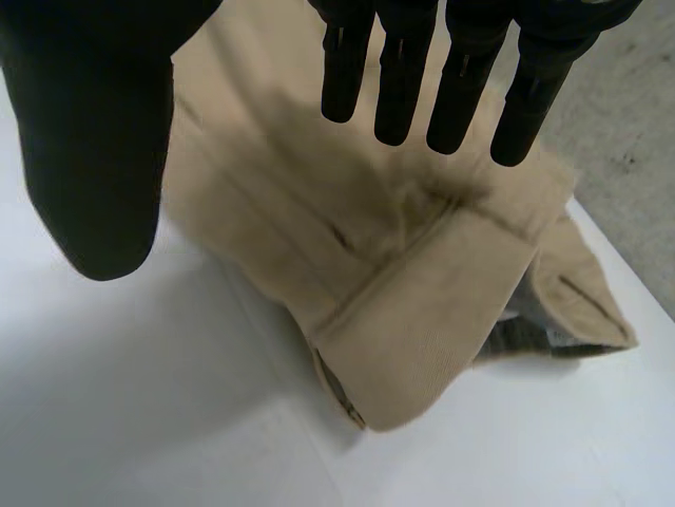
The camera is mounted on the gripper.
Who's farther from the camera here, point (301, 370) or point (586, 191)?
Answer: point (586, 191)
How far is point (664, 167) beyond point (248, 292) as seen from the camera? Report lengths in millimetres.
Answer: 239 mm
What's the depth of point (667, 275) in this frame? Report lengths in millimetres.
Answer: 515 mm
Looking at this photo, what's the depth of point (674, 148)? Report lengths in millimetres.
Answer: 487 mm
